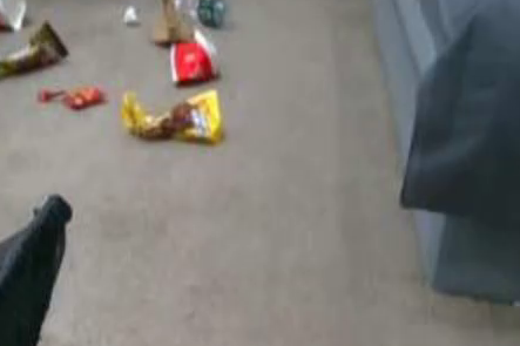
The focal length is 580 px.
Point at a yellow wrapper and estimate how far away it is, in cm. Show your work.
Position in the image: (195, 121)
Edges: (122, 119), (222, 117)
Apparent size = √((222 - 122)² + (119 - 117)²) = 100 px
Actual size ≈ 17.8 cm
Depth = focal length × actual size / apparent size = 580 × 17.8 / 100 = 103.2 cm
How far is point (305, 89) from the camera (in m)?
1.26
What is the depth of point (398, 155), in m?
1.05
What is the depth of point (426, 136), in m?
0.63
